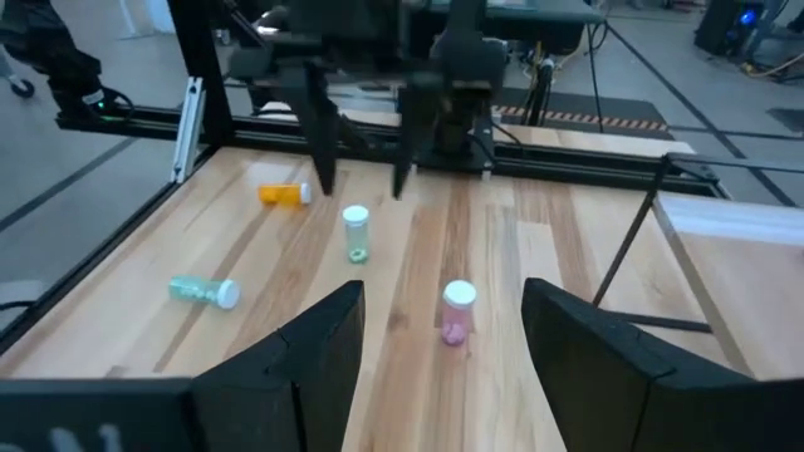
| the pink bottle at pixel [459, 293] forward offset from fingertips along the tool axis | 0.203 metres |
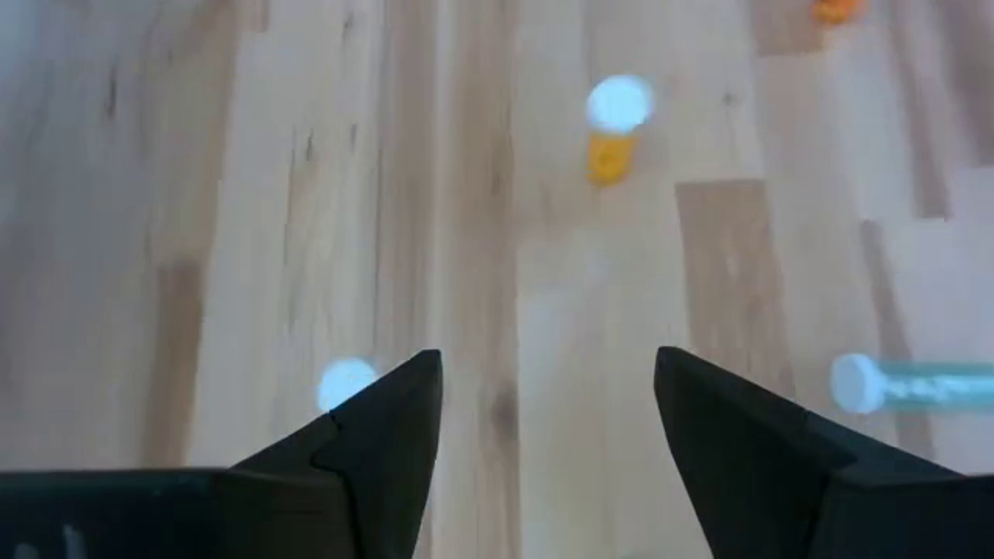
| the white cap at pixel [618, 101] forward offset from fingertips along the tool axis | 0.134 metres |
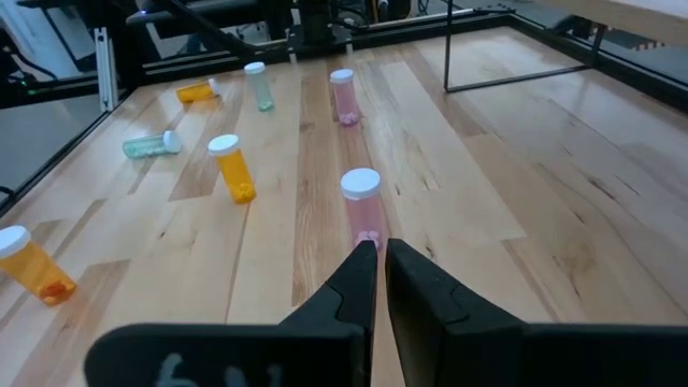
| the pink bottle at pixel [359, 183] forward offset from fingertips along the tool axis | 0.121 metres |
